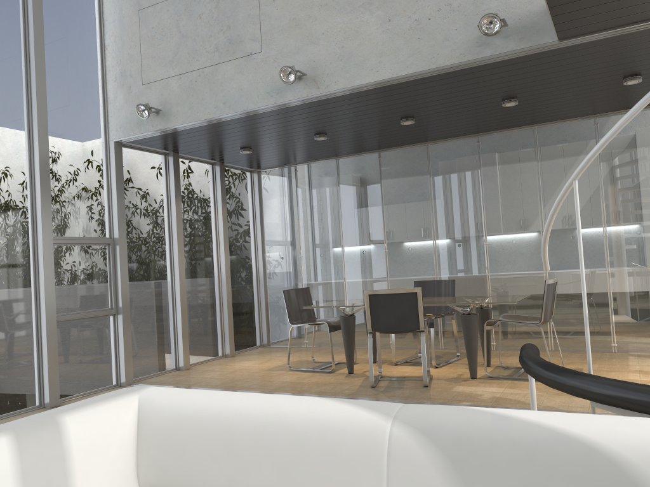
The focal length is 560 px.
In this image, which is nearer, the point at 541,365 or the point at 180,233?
the point at 541,365

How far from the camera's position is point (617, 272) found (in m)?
6.31

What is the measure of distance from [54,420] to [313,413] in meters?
0.91

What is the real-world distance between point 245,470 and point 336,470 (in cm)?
35

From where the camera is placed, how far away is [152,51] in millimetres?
5928

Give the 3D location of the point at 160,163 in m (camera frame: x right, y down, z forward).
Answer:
(-2.03, -0.98, 6.96)

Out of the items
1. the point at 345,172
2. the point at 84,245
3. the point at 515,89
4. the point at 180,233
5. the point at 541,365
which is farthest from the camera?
the point at 345,172

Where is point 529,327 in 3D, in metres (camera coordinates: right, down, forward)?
(2.46, 1.01, 6.77)

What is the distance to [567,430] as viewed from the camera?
1.52 meters

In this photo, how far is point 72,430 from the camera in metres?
1.98

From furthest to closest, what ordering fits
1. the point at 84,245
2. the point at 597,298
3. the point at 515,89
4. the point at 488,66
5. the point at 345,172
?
the point at 345,172 → the point at 597,298 → the point at 84,245 → the point at 515,89 → the point at 488,66

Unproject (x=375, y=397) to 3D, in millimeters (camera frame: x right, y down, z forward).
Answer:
(440, 1347, 4905)

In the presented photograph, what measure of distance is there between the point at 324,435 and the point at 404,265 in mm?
5804

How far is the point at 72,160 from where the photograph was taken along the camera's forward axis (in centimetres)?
584

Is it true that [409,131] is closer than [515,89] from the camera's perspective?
No

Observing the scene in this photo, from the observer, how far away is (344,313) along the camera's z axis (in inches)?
238

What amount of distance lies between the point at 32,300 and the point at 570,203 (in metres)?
5.85

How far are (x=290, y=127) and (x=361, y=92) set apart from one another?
1.28 m

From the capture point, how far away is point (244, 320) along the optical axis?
825 centimetres

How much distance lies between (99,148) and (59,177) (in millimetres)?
636

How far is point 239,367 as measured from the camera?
22.5 ft

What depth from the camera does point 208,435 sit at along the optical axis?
2006 mm
